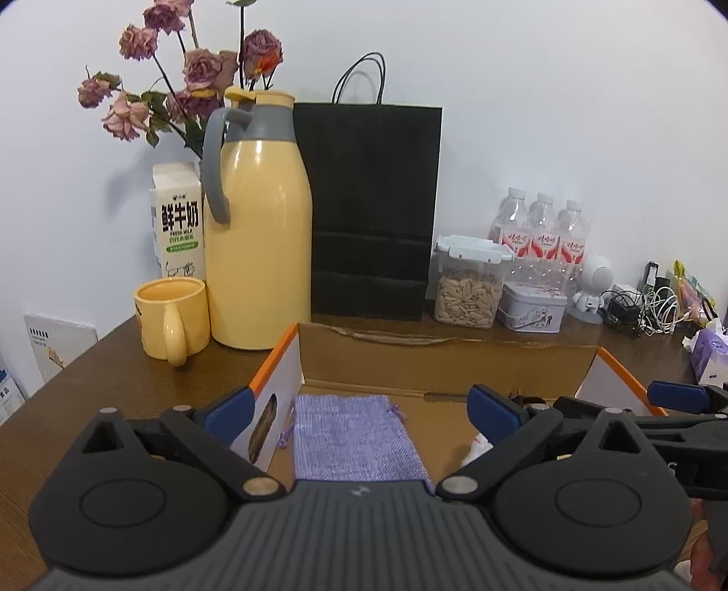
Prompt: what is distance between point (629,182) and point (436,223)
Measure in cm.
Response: About 45.5 centimeters, straight-line.

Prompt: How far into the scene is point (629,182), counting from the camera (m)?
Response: 0.523 meters.

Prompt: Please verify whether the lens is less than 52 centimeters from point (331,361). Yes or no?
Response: Yes

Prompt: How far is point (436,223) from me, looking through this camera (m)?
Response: The depth is 0.592 meters.

